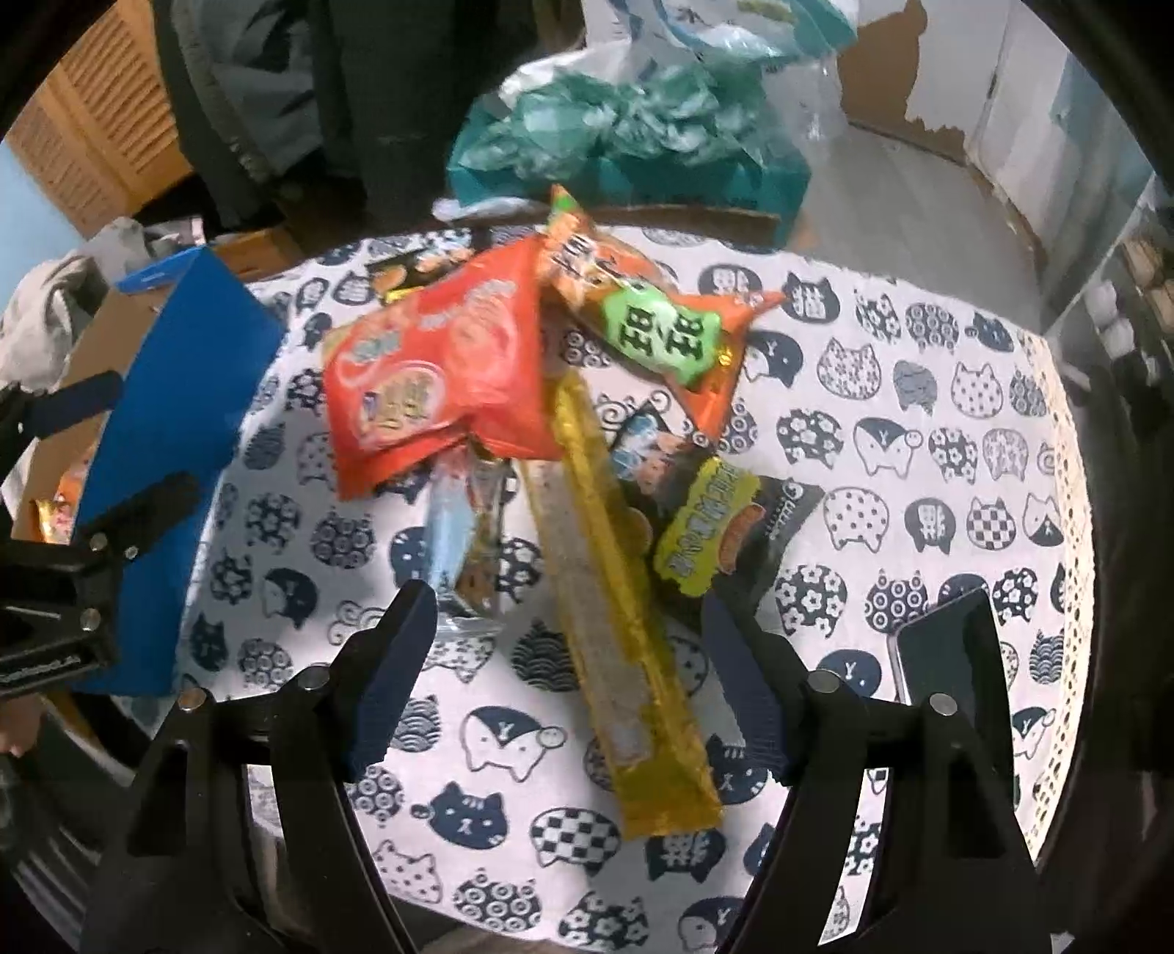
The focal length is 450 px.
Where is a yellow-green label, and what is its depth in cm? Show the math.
Pixel: (718, 535)
Edge pixels: (671, 586), (737, 468)
Apparent size = √((737 − 671)² + (586 − 468)²) = 135 px
Real size ≈ 5.9 cm
Distance = focal length × real size ÷ apparent size = 450 × 5.9 ÷ 135 = 19.7 cm
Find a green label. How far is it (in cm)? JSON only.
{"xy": [660, 329], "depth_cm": 19.7}
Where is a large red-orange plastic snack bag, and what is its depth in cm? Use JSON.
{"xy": [439, 366], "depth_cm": 18.1}
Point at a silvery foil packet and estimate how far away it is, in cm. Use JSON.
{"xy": [469, 544], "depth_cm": 20.2}
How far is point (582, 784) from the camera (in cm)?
17.4
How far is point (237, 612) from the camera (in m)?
0.21
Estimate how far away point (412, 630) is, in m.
0.10
